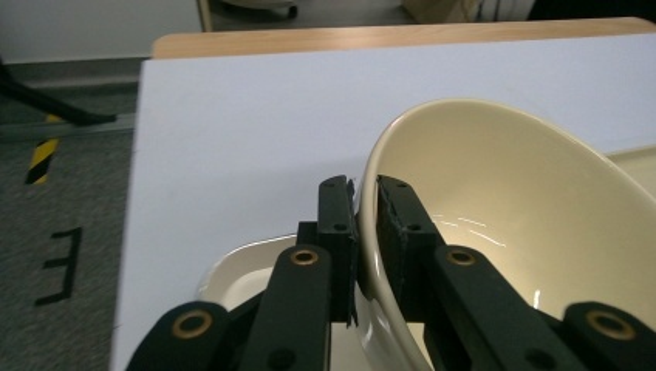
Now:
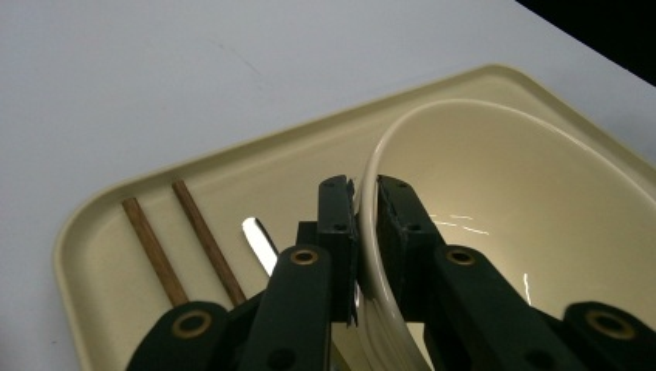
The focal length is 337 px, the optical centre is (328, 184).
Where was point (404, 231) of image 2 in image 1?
on the gripper
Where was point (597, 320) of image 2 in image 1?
on the gripper
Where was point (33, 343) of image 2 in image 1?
hidden
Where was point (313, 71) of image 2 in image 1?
[586, 115]
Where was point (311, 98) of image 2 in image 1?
[592, 136]
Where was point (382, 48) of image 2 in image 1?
[641, 101]
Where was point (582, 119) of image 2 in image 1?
out of view
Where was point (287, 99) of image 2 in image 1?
[573, 134]
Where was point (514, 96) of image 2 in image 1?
out of view
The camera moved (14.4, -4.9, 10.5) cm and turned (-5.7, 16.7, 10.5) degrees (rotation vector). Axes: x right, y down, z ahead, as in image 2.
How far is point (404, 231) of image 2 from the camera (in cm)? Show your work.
Match in image 1: it moves with the camera, so can't triangulate
Depth by eye ≈ 7.2 cm
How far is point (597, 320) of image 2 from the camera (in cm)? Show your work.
Match in image 1: it moves with the camera, so can't triangulate
Depth by eye ≈ 5.5 cm
